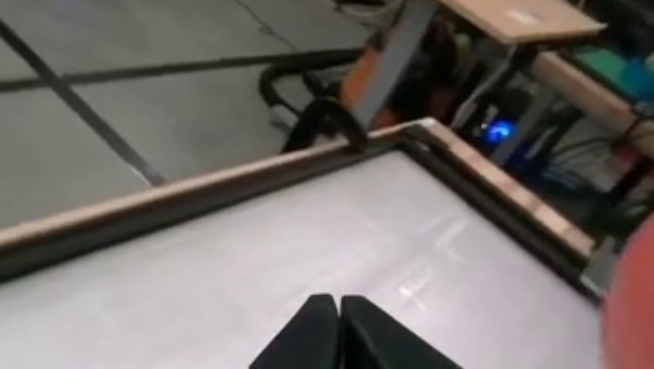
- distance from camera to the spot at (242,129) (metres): 2.5
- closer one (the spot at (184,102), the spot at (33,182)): spot at (33,182)
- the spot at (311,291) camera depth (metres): 0.5
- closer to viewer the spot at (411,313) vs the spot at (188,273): spot at (188,273)
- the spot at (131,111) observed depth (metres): 2.2
